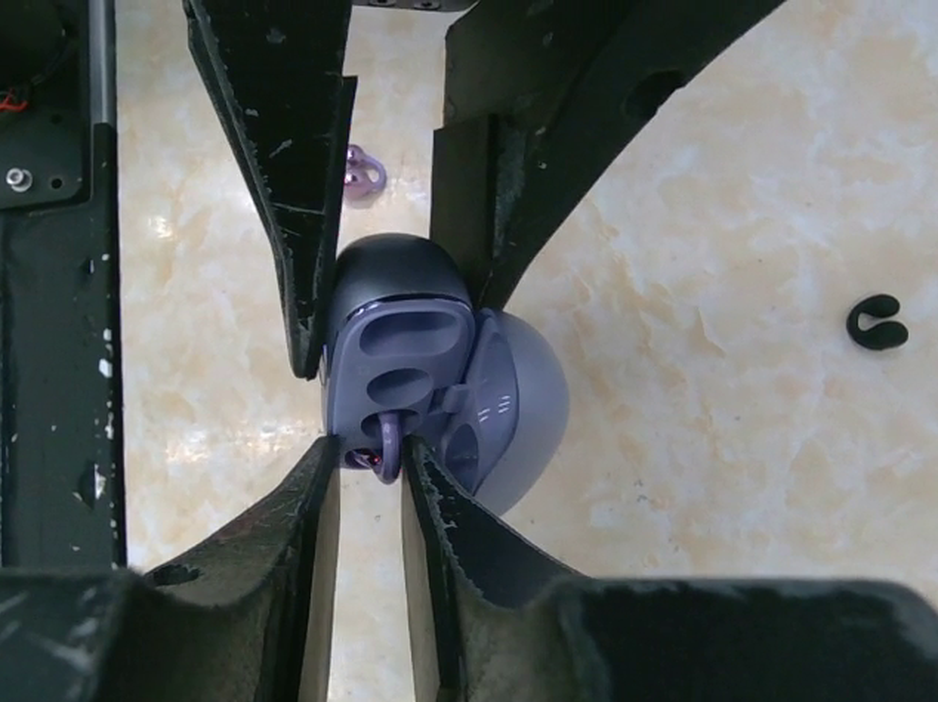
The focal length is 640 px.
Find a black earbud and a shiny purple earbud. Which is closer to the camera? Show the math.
Black earbud: pixel (886, 336), depth ≈ 30.1 cm
Shiny purple earbud: pixel (363, 169), depth ≈ 34.8 cm
Comparison: 30.1 < 34.8
Closer to the camera: black earbud
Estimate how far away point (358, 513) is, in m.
0.325
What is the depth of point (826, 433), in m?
0.306
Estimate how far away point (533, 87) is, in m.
0.100
